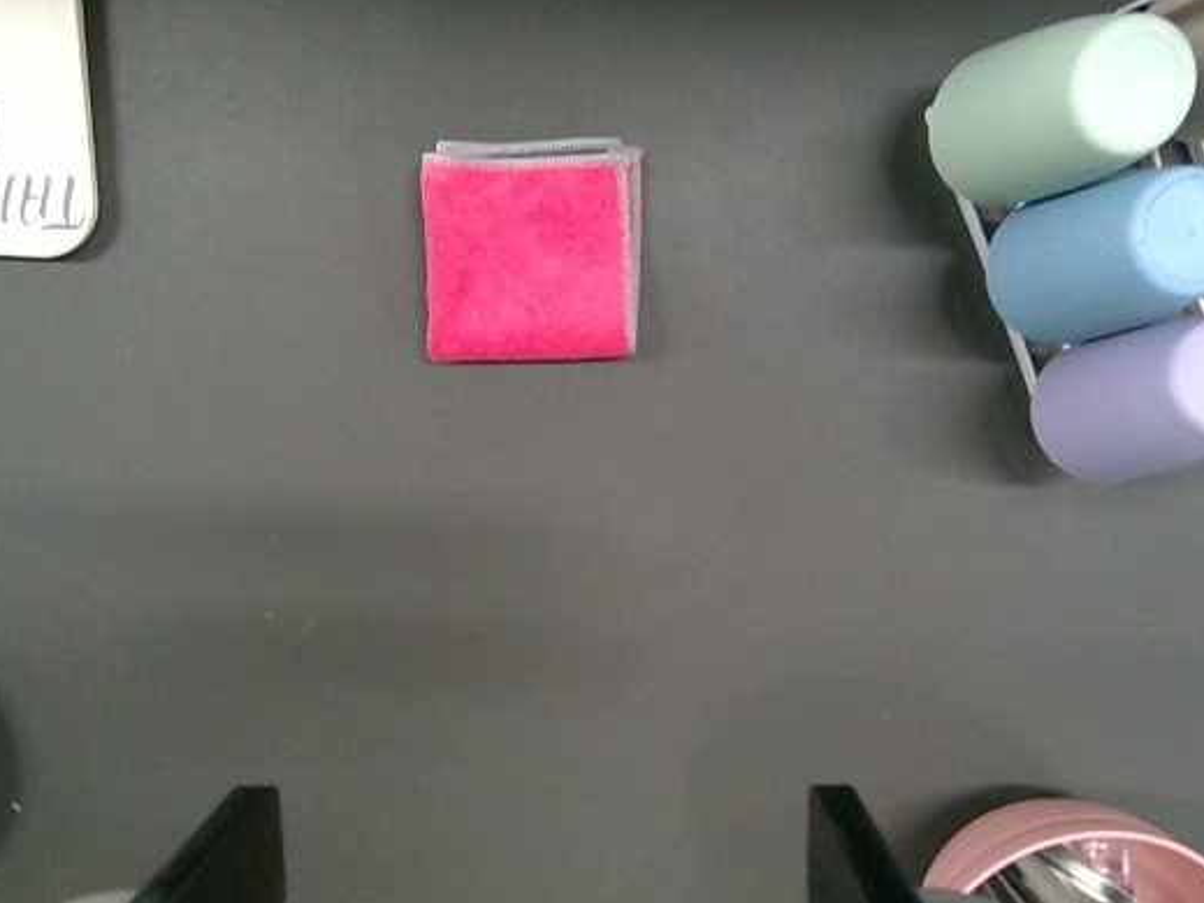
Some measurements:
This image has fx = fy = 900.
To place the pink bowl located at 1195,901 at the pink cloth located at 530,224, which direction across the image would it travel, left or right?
left
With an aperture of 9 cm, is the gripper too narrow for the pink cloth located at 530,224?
yes
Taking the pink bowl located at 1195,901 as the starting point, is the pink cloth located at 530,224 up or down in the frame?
up
